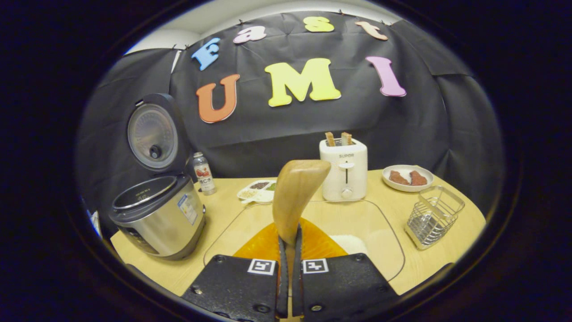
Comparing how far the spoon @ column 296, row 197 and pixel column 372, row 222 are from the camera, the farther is pixel column 372, row 222.
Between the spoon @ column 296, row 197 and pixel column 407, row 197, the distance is sixteen inches.
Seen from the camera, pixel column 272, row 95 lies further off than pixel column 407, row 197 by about thirteen inches.
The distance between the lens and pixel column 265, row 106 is twenty-five inches.
